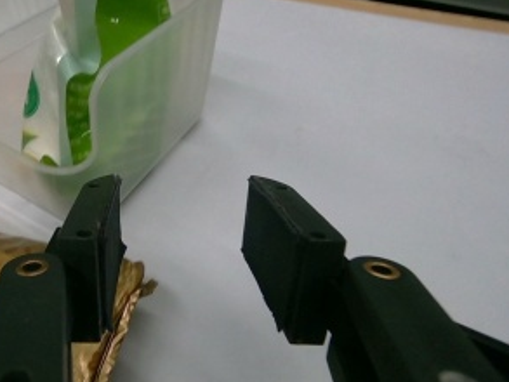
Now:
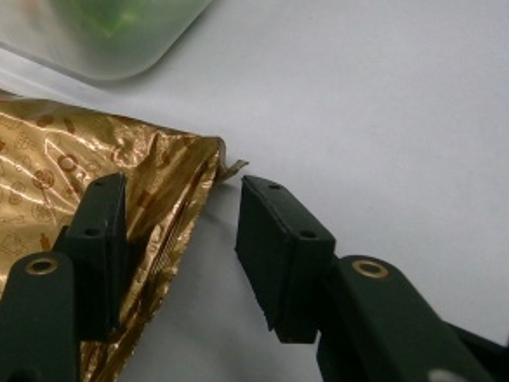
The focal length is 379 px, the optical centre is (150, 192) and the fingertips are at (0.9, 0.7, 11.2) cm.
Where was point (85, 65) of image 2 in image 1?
[57, 204]
